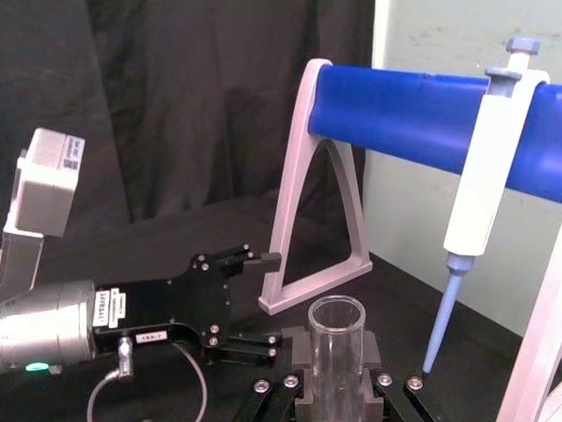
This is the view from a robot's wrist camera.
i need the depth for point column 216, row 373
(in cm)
41.7 cm
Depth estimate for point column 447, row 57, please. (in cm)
75.3 cm
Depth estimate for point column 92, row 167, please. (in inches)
27.0 in
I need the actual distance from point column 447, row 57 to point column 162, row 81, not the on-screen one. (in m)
0.501 m
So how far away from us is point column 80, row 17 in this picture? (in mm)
602 mm
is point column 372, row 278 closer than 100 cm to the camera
Yes
